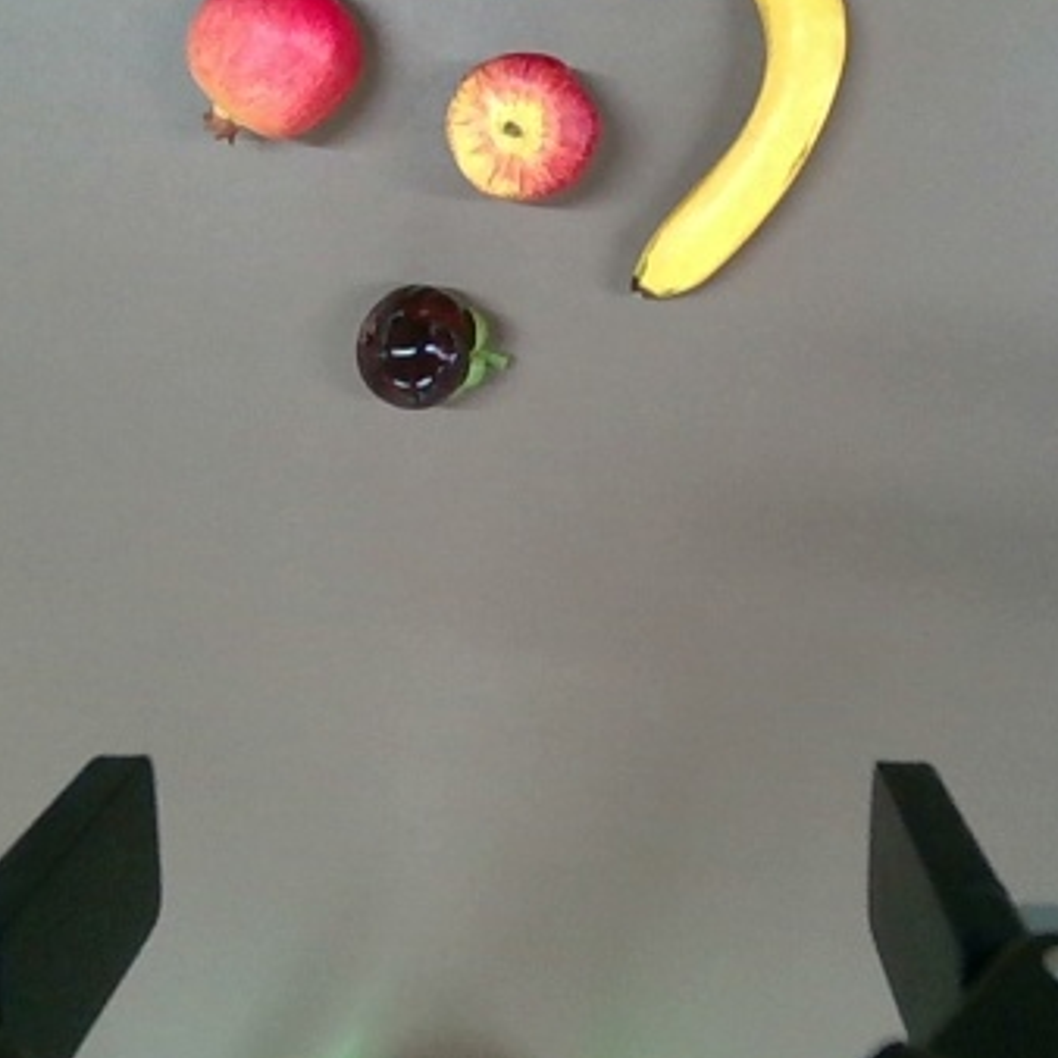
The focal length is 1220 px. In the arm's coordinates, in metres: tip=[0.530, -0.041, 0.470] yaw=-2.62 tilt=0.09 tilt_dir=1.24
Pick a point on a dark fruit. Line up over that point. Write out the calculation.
Dark fruit: at (424, 339)
Where the gripper would land: (629, 354)
Gap right in the picture ≈ -0.098 m
Gap up in the picture ≈ 0.015 m
Picture right, in the arm's axes = (cos(yaw), sin(yaw)) = (cos(-2.62), sin(-2.62)) = (-0.867, -0.498)
Picture up, in the arm's axes = (-sin(yaw), cos(yaw)) = (0.498, -0.867)
Move = gap right × picture right + gap up × picture up = -0.098 × (-0.867, -0.498) + 0.015 × (0.498, -0.867) = (0.092, 0.036) m
Goal = tip + move = (0.530, -0.041) + (0.092, 0.036) = (0.622, -0.005) m
Length of the move = √(0.092² + 0.036²) = 0.099 m
Lined up already (within 0.02 m)? 0.099 ≥ 0.02, so no
